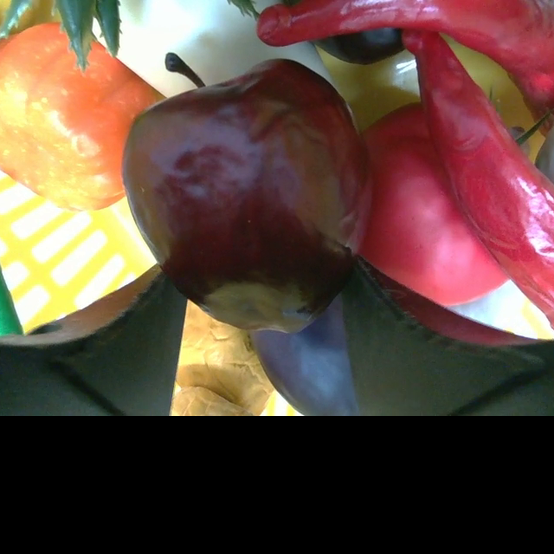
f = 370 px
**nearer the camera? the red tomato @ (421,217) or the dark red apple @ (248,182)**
dark red apple

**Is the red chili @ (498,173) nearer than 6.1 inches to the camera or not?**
Yes.

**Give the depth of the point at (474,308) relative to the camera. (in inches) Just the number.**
6.9

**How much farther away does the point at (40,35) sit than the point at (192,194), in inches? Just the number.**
2.1

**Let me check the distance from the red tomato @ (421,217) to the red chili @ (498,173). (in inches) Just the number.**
1.3

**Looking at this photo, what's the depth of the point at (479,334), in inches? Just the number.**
2.6

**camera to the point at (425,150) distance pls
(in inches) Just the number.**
5.3

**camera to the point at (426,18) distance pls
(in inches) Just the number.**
4.1

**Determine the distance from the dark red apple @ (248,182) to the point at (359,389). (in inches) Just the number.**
2.8

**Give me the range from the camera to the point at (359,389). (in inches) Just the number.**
4.4

